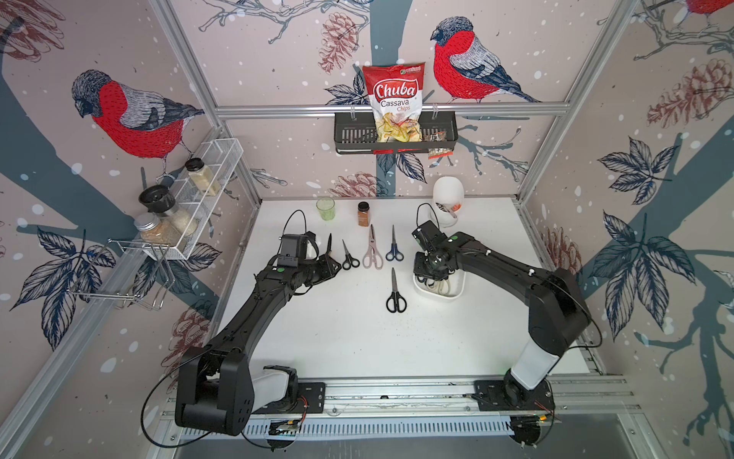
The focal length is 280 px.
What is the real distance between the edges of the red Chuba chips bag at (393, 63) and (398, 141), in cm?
22.1
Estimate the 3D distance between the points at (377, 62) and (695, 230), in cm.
92.6
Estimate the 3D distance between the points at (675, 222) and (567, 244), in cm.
37.6
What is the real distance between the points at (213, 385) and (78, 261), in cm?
38.9
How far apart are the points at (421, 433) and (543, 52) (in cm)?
112.9
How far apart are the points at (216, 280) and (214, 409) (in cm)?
67.8
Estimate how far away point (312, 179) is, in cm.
121.6
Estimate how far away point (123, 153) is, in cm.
64.2
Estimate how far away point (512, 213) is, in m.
1.194
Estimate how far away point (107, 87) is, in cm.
60.8
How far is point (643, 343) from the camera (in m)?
0.721
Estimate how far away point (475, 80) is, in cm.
91.5
